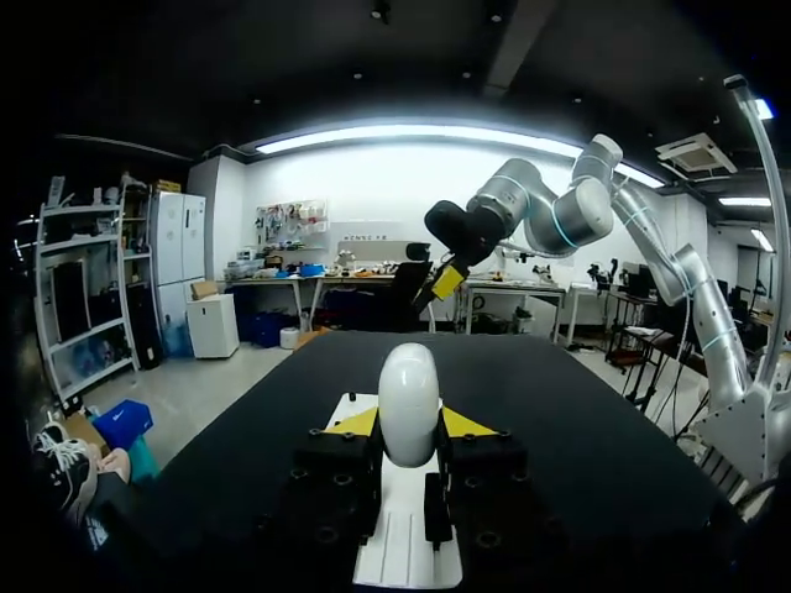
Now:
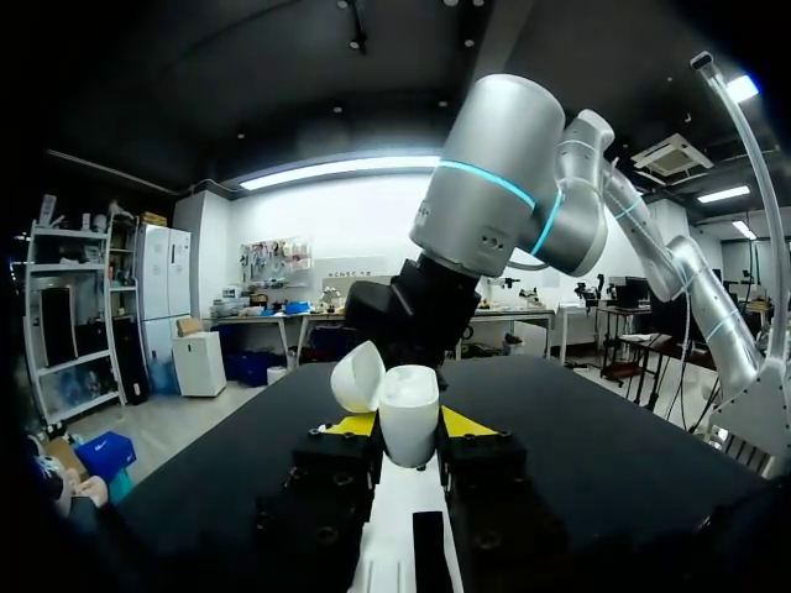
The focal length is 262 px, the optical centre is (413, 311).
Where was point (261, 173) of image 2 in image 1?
[278, 137]
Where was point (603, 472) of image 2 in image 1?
[583, 458]
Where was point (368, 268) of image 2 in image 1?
[385, 233]
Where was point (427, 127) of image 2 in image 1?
[449, 97]
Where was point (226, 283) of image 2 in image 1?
[241, 245]
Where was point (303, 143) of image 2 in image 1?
[321, 109]
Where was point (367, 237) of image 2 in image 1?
[384, 202]
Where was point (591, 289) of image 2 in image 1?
[604, 273]
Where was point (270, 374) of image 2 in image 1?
[282, 335]
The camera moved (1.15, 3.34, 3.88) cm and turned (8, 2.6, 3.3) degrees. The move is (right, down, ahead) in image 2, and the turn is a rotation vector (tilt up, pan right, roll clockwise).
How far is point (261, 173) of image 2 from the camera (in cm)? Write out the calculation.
Same point in image 1: (278, 137)
Lens distortion: too large to triangulate
Estimated depth ≈ 261.7 cm
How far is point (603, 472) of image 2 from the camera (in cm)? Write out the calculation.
Same point in image 1: (583, 458)
Lens distortion: too large to triangulate
Estimated depth ≈ 18.7 cm
